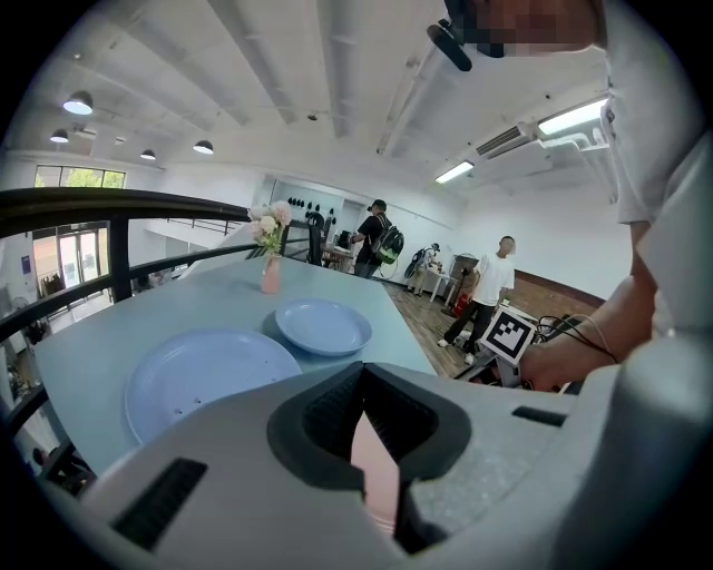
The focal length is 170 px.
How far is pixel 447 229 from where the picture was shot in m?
4.541

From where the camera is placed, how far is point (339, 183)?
4.135 m

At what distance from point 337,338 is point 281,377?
178mm

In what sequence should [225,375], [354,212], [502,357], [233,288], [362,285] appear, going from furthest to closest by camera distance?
[354,212] → [362,285] → [233,288] → [225,375] → [502,357]

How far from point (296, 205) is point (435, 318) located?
5881mm

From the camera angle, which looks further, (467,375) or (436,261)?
(436,261)

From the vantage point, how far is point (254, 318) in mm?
379

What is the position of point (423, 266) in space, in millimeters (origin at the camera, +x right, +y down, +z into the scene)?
(1781, -421, 4316)

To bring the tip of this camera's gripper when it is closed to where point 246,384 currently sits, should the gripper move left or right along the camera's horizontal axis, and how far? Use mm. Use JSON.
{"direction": "left", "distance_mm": 180}

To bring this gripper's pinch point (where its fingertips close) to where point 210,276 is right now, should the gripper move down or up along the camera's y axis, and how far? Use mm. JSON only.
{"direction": "up", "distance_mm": 74}

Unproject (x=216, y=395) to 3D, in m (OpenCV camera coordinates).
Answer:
(-0.200, 0.162, 0.170)

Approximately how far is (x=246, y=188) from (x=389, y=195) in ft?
13.555

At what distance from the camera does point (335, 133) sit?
11.198ft

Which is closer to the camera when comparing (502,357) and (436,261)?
(502,357)

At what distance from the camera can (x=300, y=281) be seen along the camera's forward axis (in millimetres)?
748

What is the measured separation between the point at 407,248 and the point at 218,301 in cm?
472.7

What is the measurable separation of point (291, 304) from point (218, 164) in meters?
6.419

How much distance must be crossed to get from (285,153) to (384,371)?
559.8 cm

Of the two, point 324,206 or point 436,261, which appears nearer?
point 436,261

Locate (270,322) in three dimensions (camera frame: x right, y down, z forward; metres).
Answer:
(-0.221, 0.102, 0.392)

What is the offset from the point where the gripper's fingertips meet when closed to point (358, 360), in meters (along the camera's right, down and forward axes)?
(-0.006, 0.121, 0.245)

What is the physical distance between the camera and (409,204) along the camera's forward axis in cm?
432.6

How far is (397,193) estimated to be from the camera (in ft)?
13.913

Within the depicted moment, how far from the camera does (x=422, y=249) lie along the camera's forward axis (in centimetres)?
441.6

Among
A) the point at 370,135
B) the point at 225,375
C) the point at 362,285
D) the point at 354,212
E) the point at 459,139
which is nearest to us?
the point at 225,375

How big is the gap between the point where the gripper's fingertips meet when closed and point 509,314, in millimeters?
235

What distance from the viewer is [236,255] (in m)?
2.855
